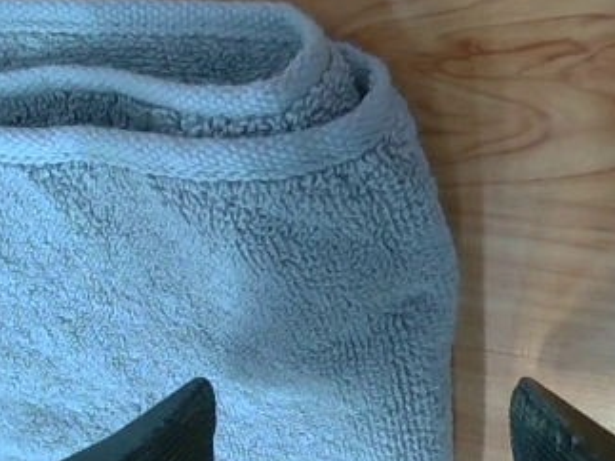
> Guess how far the spot at (495, 204) is from the lens. Answer in centimetres.
12.9
> What distance separates the grey terry-cloth towel seen at (54, 280) from the camera, in centimetres?
17.5
> Does the spot at (553, 410) or the spot at (31, 433) sit farther from the camera?
spot at (31, 433)
> I want to know how far the grey terry-cloth towel seen at (54, 280) is from the spot at (31, 433). Answer in centimetres.
7.3
> Report the depth value at the spot at (528, 359). Answer in centimetres.
14.9
> What depth would a depth sensor at the camera report for the spot at (73, 366), in centimetres?
19.4
> Tell me how far it is between the spot at (553, 410) and the spot at (495, 204). Answer in centimetres.
3.7
